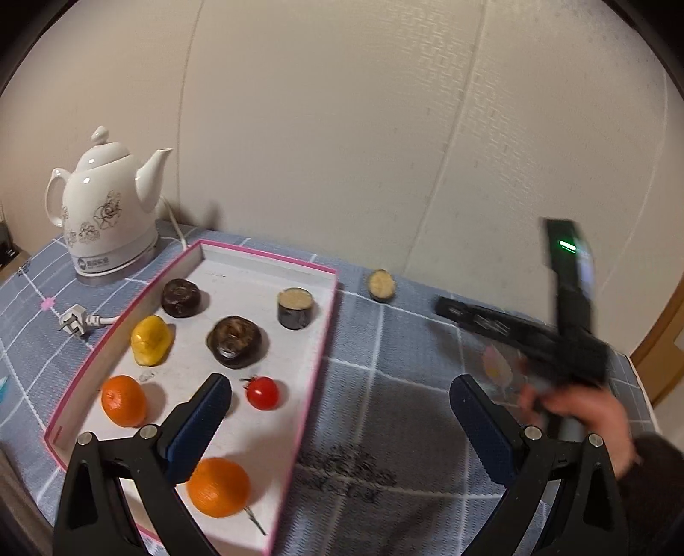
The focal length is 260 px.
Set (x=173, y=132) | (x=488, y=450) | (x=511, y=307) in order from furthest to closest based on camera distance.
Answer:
(x=511, y=307), (x=173, y=132), (x=488, y=450)

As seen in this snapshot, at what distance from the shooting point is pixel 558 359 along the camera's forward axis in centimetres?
11.6

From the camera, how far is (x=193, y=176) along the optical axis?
1.124ft

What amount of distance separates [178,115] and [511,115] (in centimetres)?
47.3

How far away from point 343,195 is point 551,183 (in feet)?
0.989

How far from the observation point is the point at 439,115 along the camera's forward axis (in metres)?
0.246

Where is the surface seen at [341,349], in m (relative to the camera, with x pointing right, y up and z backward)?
(0.001, -0.051, -0.255)

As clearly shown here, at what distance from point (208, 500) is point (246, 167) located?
0.380 metres

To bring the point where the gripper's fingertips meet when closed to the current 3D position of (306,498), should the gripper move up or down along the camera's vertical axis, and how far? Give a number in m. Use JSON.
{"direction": "down", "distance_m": 0.103}

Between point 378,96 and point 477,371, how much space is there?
34.4cm

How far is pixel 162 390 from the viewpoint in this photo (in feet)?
0.572

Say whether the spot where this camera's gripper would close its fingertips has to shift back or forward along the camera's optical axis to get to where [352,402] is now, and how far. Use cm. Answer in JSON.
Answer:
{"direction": "forward", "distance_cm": 8.0}

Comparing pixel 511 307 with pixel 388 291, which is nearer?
pixel 388 291

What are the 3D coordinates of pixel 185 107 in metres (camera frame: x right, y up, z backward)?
(-0.234, 0.289, -0.271)

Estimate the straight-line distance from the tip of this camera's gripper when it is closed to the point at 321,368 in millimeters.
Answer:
107

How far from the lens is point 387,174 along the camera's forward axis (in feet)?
1.007

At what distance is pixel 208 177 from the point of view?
0.342 meters

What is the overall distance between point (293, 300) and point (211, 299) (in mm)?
98

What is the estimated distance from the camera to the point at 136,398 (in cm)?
13.9

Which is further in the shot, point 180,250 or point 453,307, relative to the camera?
point 180,250

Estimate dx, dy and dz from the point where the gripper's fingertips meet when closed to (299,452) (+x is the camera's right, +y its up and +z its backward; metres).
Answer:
(-0.029, -0.079, -0.038)

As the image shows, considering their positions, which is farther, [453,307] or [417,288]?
[417,288]

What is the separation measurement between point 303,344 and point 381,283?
11.9cm

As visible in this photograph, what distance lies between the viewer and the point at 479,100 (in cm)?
22.0

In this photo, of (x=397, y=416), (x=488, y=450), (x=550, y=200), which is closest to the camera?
(x=488, y=450)

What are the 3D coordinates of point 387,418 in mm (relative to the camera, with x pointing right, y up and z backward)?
(40, -103, -204)

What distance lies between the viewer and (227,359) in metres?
0.199
